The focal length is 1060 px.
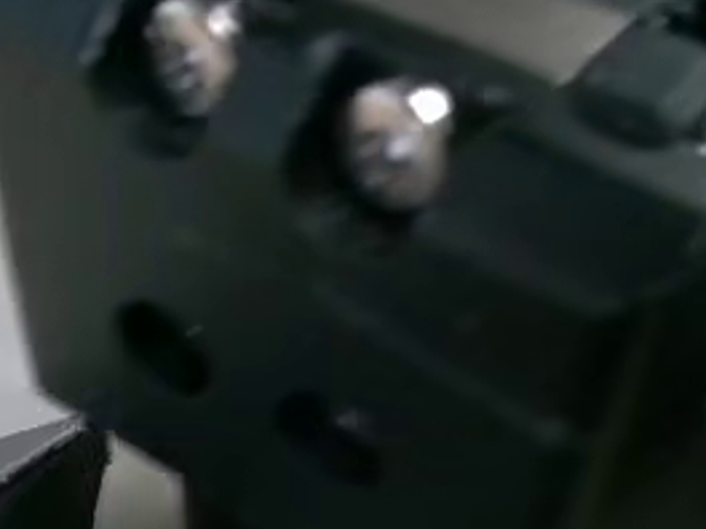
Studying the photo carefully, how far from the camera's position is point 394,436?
52 millimetres

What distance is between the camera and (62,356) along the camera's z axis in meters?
0.06

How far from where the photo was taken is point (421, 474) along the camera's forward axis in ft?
0.17

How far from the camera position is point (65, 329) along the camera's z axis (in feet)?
0.20

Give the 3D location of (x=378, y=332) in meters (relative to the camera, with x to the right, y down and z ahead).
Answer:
(0.001, 0.003, 0.051)

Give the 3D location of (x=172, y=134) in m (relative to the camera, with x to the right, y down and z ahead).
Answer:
(-0.009, -0.006, 0.055)

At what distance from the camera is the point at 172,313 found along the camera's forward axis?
2.25 inches

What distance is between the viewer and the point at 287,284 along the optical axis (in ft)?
0.17

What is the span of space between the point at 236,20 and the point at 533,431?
2.4 cm

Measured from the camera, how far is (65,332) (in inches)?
2.47

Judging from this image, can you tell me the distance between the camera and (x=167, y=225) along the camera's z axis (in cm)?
5.5

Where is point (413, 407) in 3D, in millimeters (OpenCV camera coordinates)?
(3, 7, 51)

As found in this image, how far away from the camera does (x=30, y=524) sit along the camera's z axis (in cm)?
7.5
